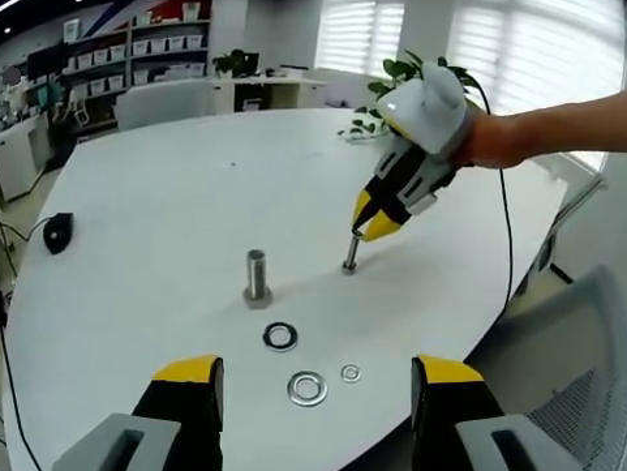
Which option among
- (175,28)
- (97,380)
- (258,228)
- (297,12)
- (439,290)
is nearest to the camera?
(97,380)

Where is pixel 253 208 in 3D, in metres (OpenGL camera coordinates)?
(-0.104, 0.048, -0.469)

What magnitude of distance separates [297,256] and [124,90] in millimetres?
4601

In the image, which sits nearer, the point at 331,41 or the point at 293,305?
the point at 293,305

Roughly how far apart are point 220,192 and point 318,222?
0.201 m

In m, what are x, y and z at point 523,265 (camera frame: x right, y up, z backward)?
(0.407, -0.056, -0.420)

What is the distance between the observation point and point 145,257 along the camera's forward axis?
33.6cm

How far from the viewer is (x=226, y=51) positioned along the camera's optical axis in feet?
12.058

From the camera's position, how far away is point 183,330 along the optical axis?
0.845ft

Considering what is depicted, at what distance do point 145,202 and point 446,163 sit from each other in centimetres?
49.2

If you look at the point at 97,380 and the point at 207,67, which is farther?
the point at 207,67

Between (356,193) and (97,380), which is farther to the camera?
(356,193)

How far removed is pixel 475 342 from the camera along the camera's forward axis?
280 millimetres

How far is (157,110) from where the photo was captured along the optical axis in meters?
0.922

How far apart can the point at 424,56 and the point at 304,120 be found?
2.256 metres

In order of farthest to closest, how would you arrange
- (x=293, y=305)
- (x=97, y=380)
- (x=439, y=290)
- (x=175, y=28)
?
(x=175, y=28), (x=439, y=290), (x=293, y=305), (x=97, y=380)

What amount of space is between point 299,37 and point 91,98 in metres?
3.526

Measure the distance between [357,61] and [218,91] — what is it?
194.5cm

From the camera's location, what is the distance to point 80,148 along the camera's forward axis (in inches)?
28.29

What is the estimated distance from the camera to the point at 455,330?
294 millimetres

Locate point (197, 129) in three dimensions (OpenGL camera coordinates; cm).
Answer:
(-40.9, 37.6, -86.8)

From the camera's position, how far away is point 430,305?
0.327 m

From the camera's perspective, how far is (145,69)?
3159 mm
